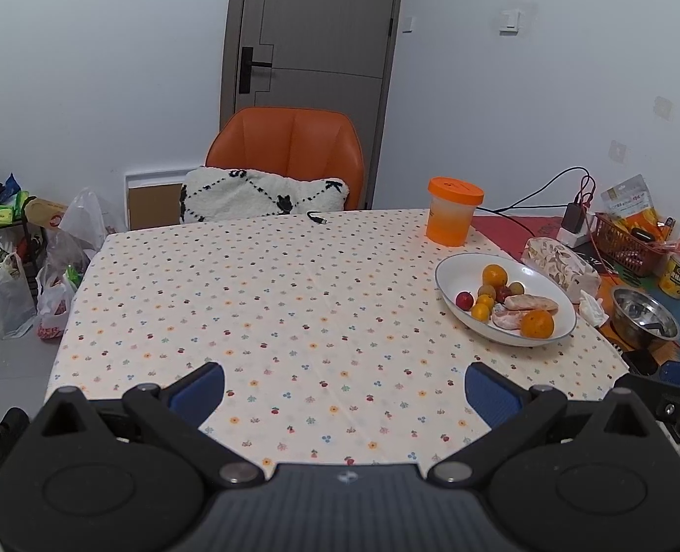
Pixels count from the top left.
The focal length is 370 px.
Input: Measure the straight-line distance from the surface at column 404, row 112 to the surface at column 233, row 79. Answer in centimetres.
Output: 86.4 centimetres
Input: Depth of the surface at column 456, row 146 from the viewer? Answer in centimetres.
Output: 141.2 centimetres
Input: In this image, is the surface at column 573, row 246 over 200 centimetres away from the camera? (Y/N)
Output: N
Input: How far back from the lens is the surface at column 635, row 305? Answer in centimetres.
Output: 46.7 centimetres
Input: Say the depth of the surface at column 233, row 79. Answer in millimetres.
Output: 1505 millimetres
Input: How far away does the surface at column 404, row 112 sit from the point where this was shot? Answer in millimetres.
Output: 1712 millimetres
